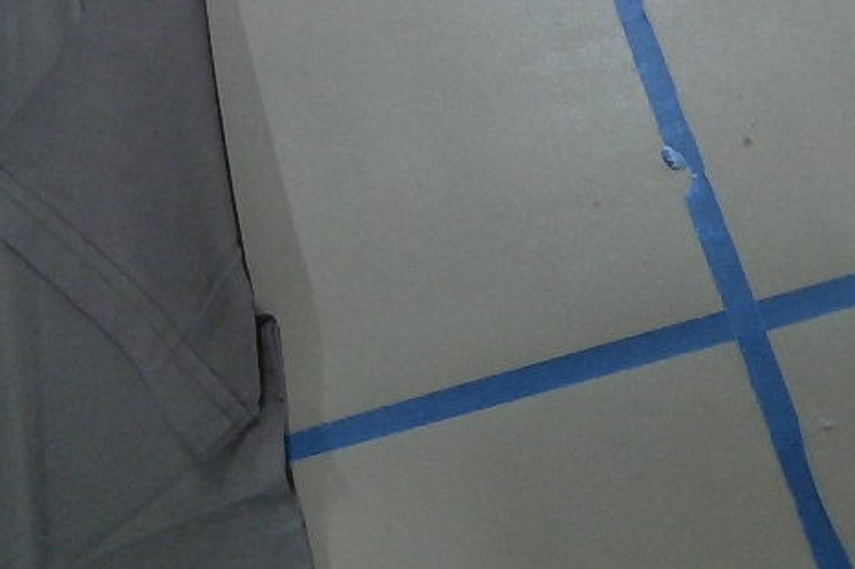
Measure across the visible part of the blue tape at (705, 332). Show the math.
Real span ≈ 15.7 cm
Edge pixels: (288, 446), (728, 326)
Span in pixels = √((728 − 288)² + (446 − 326)²) = 456 px
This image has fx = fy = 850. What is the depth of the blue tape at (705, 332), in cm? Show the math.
Distance = focal length × real span ÷ span in pixels = 850 × 15.7 ÷ 456 = 29.3 cm
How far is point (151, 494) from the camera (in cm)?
30.5
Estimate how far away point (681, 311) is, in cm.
28.4
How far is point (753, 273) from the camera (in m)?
0.282
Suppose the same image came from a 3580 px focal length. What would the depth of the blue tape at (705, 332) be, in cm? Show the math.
Distance = focal length × real span ÷ span in pixels = 3580 × 15.7 ÷ 456 = 123.3 cm
